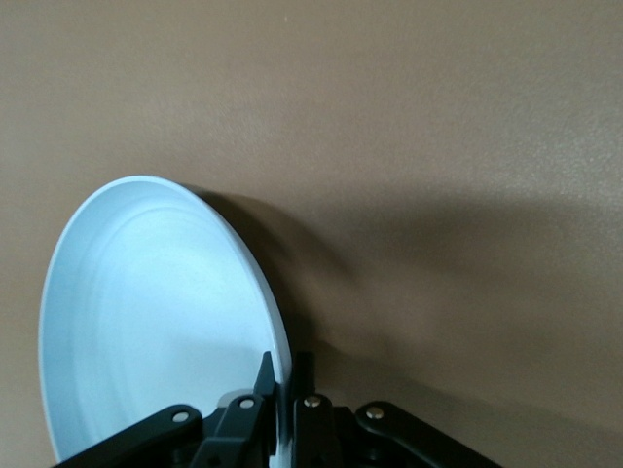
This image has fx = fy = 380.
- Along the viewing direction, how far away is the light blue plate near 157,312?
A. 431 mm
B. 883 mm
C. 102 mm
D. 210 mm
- D
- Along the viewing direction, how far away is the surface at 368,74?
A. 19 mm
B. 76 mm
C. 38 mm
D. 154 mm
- D
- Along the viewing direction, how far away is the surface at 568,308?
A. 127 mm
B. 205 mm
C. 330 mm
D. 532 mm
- A
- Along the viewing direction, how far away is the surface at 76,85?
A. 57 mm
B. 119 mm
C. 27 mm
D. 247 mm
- D
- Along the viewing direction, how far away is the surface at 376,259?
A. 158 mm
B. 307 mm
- A
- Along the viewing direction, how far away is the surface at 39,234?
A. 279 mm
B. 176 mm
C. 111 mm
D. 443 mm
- A
